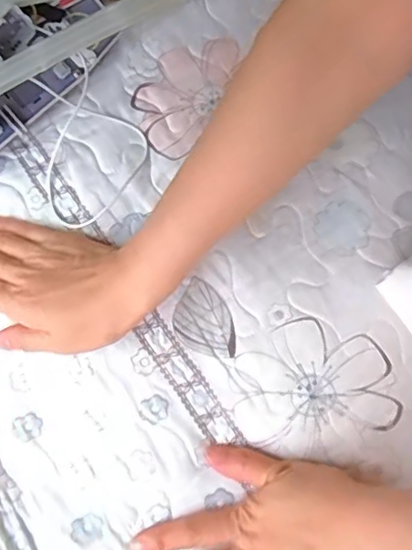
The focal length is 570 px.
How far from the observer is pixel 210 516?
0.431 meters

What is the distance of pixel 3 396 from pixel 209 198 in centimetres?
21.5

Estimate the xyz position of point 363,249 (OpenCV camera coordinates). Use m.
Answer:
(0.122, -0.022, 0.452)

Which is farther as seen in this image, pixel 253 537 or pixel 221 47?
pixel 221 47

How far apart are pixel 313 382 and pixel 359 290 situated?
0.247 ft

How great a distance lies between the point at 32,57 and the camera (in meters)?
0.403

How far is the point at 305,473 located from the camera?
1.391 ft

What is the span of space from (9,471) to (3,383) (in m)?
0.057

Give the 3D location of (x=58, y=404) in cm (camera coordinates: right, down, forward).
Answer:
(-10.6, 8.8, 43.4)

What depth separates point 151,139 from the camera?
458mm

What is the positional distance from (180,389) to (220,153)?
187 millimetres

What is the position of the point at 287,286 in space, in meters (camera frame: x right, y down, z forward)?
(0.062, 0.006, 0.449)

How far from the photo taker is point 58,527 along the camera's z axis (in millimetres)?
419

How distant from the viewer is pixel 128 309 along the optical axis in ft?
1.284

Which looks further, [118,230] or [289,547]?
[118,230]

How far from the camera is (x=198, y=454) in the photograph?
43.9cm

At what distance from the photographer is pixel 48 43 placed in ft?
1.331

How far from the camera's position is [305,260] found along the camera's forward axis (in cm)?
45.3

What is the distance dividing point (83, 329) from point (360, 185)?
9.49 inches

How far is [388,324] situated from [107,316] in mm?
207
